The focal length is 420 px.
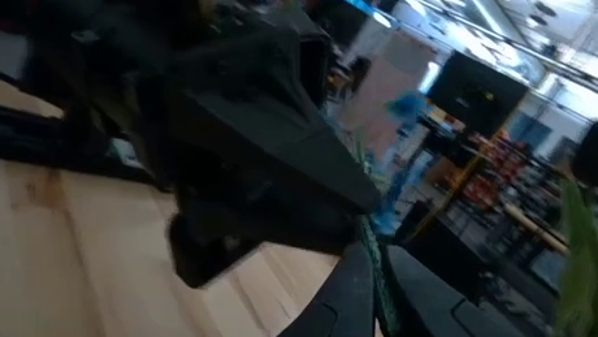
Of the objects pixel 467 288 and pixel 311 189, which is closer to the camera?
pixel 311 189

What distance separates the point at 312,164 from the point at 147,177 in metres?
0.41

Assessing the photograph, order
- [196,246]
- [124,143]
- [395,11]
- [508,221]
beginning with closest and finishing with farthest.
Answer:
[196,246], [124,143], [508,221], [395,11]

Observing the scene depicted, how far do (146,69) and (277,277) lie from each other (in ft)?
1.19

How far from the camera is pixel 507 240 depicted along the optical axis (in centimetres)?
253.6

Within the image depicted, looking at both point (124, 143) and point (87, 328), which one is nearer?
point (87, 328)

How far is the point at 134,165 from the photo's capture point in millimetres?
494

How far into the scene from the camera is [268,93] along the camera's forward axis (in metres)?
0.16

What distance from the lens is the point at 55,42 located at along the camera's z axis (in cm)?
19.8

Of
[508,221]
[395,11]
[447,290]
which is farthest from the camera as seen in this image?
[395,11]

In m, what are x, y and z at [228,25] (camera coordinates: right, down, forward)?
(-0.026, -0.052, 0.161)

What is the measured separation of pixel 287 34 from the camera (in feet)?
0.56

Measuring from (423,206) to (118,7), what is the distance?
7.618 ft

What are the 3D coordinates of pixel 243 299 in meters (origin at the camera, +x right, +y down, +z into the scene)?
(-0.054, 0.131, 0.419)

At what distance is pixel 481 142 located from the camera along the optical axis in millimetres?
2609

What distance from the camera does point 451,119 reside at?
2.82 m

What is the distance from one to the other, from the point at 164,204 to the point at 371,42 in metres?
4.76

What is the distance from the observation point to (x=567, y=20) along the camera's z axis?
4275 mm

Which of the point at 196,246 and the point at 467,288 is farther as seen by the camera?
the point at 467,288

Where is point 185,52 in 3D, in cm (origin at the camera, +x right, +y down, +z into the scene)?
(-4.0, -4.1, 15.6)

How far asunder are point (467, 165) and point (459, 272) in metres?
0.84

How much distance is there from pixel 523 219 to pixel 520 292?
442 mm

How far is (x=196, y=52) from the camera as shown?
0.15 m
